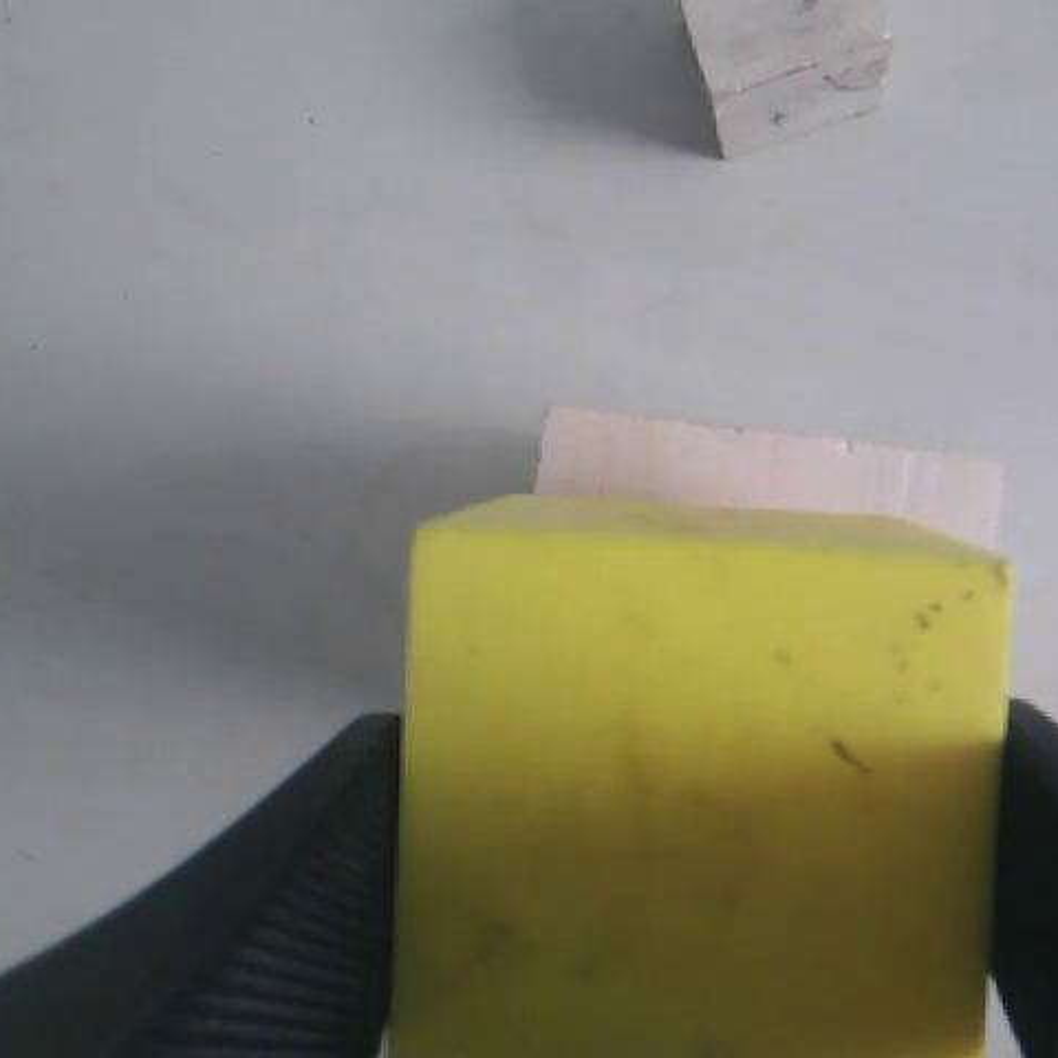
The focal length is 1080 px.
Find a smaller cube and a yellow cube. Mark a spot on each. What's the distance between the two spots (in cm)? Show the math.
Smaller cube: pixel (792, 67), depth: about 22.7 cm
Yellow cube: pixel (708, 732), depth: about 9.8 cm
Offset across the image: about 11.2 cm
Depth offset = 22.7 - 9.8 = 12.9 cm
Total distance = sqrt(offset across the image^2 + depth offset^2) = sqrt(11.2^2 + 12.9^2) = 17.1 cm
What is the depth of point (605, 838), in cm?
8.8
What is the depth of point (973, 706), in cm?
9.9
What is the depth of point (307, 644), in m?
0.28
